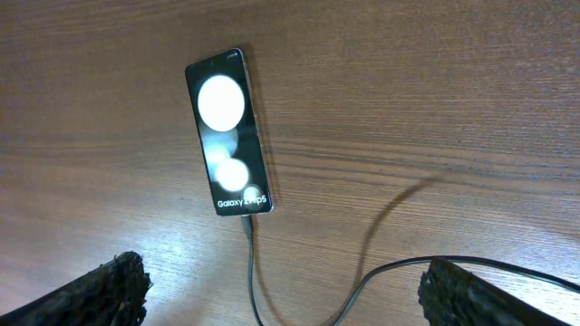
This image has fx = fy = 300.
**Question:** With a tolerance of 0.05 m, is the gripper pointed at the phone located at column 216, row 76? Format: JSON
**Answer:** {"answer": false}

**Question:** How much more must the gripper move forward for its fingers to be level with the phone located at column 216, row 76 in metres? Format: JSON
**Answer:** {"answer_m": 0.234}

